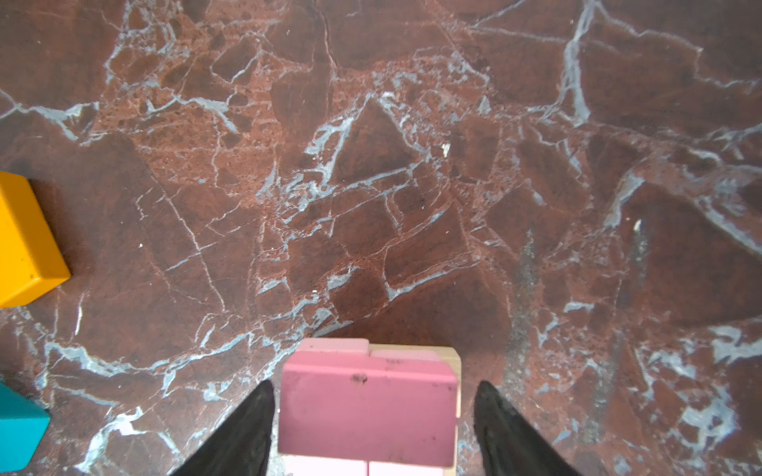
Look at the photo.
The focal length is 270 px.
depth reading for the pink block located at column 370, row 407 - 0.091 m.
